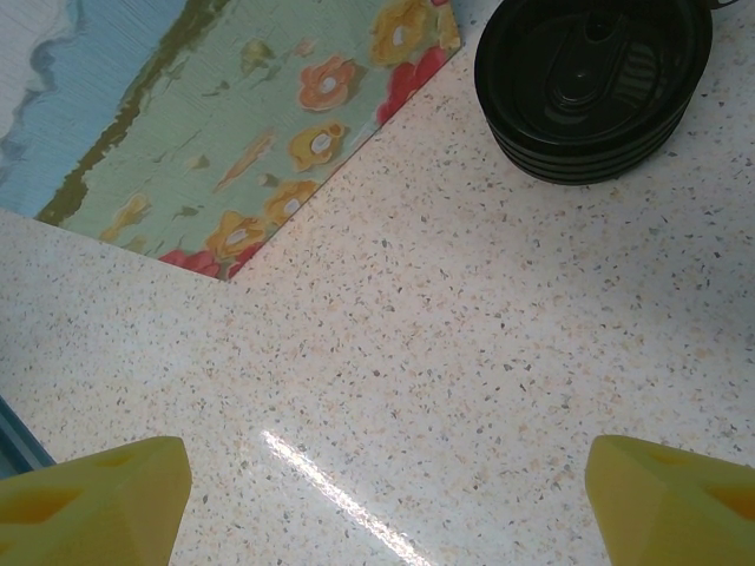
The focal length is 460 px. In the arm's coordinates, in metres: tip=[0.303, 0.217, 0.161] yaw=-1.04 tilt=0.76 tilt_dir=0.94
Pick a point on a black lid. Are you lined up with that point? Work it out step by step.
Black lid: pixel (585, 83)
Where the gripper would land if it went straight down: (491, 421)
Offset right in the picture ~ 0.056 m
Offset up in the picture ~ 0.147 m
Picture right, in the arm's axes = (cos(yaw), sin(yaw)) = (cos(-1.04), sin(-1.04)) = (0.506, -0.862)
Picture up, in the arm's axes = (-sin(yaw), cos(yaw)) = (0.862, 0.506)
Move = offset right * picture right + offset up * picture up = 0.056 * (0.506, -0.862) + 0.147 * (0.862, 0.506) = (0.155, 0.026) m
New position = tip + move = (0.303, 0.217) + (0.155, 0.026) = (0.458, 0.243) m
Distance to move = sqrt(0.155**2 + 0.026**2) = 0.157 m
Lined up (within 0.02 m)? 0.157 >= 0.02, so no
